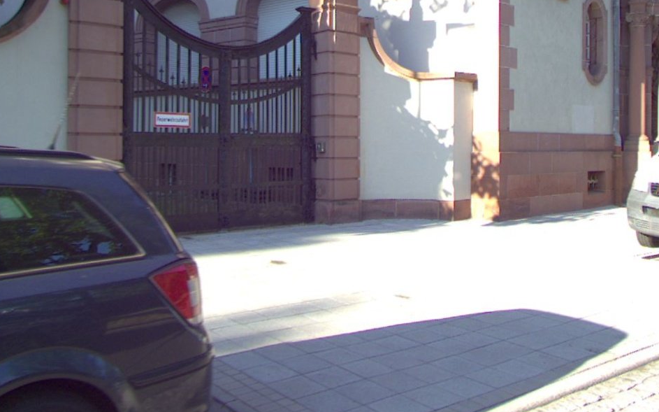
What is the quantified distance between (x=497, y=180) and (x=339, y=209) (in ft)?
9.28

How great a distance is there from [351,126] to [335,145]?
0.45m

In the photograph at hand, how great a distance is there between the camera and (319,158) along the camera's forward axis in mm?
11604

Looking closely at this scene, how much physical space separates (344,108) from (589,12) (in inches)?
258

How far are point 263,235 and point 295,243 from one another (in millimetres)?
781

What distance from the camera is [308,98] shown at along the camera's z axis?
1139 cm

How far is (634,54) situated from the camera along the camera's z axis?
1519 centimetres

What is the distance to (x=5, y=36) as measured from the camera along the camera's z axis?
8.02 meters

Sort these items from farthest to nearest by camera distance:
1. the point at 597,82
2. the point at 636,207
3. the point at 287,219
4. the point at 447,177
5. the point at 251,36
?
1. the point at 251,36
2. the point at 597,82
3. the point at 447,177
4. the point at 287,219
5. the point at 636,207

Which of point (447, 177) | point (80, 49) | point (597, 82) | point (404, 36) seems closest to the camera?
point (80, 49)

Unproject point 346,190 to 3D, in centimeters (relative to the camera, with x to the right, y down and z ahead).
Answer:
(29, -26, 1165)

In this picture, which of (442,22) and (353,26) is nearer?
(353,26)

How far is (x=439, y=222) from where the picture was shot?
12.1m

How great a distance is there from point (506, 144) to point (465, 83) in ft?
4.08

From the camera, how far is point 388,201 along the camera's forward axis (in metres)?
12.3

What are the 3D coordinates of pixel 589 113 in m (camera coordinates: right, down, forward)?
(5.31, -1.82, 14.18)

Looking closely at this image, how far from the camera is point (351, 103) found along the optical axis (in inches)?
457

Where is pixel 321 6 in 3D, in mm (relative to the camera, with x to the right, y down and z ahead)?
(-129, -3199, 11335)

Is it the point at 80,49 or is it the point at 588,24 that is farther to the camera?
the point at 588,24

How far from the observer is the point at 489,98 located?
12.1 metres

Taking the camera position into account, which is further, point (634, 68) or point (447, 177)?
point (634, 68)

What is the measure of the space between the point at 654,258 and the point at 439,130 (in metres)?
4.03

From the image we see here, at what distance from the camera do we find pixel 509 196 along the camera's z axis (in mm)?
12244
